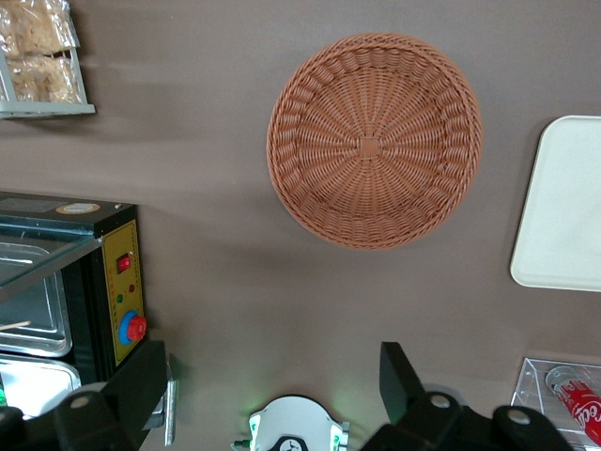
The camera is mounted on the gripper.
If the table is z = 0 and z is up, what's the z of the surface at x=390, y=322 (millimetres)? Its height is 0 millimetres.
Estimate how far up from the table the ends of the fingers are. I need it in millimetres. I'd estimate 439 millimetres.
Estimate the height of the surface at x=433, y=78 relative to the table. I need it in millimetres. It's 38 millimetres up.
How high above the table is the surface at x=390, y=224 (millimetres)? It's 28 millimetres up.
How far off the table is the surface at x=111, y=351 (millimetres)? It's 119 millimetres up.
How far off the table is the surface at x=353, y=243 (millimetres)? It's 54 millimetres up.
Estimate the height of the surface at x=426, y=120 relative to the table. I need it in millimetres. It's 16 millimetres up.
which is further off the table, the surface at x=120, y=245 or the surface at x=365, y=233 The surface at x=120, y=245 is higher.
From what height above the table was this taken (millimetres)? The camera is at 576 millimetres.
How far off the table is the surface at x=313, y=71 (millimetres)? Its height is 46 millimetres.
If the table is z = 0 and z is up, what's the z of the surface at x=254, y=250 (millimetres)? It's 0 millimetres up.
